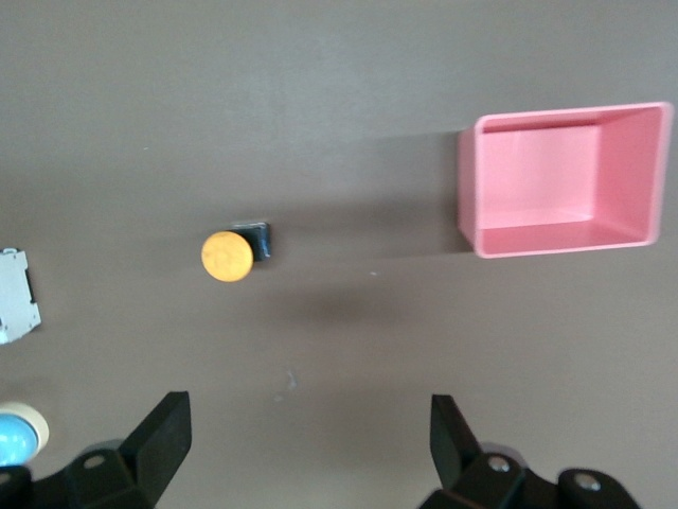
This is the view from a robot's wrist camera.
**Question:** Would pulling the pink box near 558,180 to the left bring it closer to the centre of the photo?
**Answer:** yes

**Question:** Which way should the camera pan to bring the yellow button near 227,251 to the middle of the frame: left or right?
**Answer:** left

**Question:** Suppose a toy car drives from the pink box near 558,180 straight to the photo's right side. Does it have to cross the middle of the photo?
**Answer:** no

